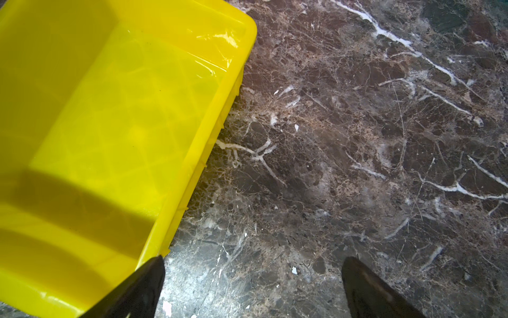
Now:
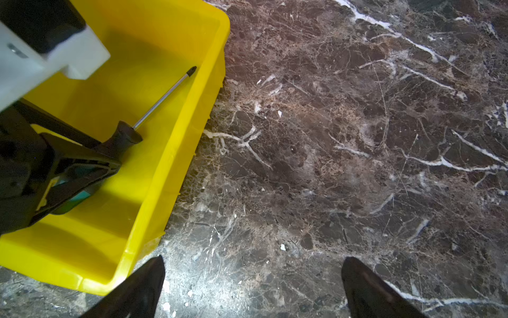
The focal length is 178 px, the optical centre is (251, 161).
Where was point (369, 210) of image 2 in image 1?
[384, 235]
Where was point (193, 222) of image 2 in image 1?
[201, 239]
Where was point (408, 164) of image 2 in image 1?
[424, 189]
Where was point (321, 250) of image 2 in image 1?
[333, 274]
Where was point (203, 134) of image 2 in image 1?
[215, 145]
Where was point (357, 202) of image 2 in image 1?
[372, 225]
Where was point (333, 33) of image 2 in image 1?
[354, 47]
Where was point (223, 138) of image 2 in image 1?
[236, 150]
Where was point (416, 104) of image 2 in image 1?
[434, 127]
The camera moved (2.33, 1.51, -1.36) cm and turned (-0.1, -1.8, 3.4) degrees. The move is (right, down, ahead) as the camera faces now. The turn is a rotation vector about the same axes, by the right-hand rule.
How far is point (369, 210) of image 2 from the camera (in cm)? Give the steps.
In image 1: (384, 235)
Lens distortion: small, but non-square pixels can throw off triangulation
Depth by eye ≈ 22.2 cm
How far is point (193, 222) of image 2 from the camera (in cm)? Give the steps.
In image 1: (201, 239)
Lens distortion: small, but non-square pixels can throw off triangulation
Depth by eye ≈ 20.7 cm
